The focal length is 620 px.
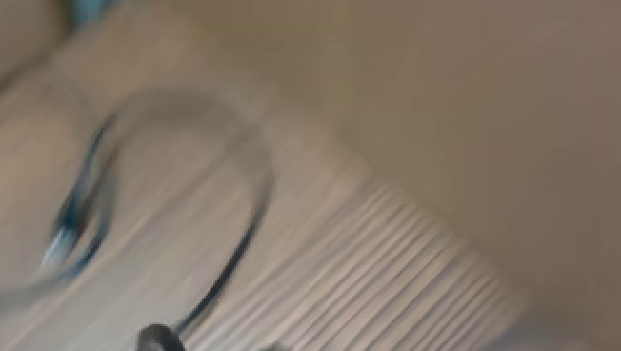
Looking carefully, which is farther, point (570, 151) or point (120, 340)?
point (120, 340)

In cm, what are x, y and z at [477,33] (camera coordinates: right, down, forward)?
(6.0, -5.2, 25.0)

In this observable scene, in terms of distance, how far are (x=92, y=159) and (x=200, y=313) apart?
143 millimetres

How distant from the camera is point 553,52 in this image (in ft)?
0.756

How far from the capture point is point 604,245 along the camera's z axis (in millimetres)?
285

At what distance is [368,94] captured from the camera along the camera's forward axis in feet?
1.129

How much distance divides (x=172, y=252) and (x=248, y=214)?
0.057 m

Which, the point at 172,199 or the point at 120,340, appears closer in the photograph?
the point at 120,340

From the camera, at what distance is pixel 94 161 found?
434mm

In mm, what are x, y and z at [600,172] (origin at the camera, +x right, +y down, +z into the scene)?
(107, 0, 254)

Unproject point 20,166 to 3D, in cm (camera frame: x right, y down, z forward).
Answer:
(-21.5, -0.8, 43.3)

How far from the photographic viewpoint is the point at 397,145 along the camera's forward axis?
0.362 m

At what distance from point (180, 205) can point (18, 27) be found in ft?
0.594

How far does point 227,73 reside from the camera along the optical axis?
1.515 feet

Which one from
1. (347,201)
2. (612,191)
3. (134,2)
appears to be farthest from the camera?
(134,2)

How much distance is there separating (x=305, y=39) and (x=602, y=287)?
0.629 feet

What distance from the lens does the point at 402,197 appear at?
40.9 cm

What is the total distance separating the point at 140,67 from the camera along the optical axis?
46.8cm

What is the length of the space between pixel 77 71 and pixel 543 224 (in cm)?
34.6

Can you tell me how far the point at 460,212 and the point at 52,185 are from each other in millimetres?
275

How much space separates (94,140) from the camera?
17.38 inches

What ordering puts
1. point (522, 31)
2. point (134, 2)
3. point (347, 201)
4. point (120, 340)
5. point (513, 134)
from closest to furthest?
point (522, 31) < point (513, 134) < point (120, 340) < point (347, 201) < point (134, 2)

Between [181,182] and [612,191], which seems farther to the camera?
[181,182]
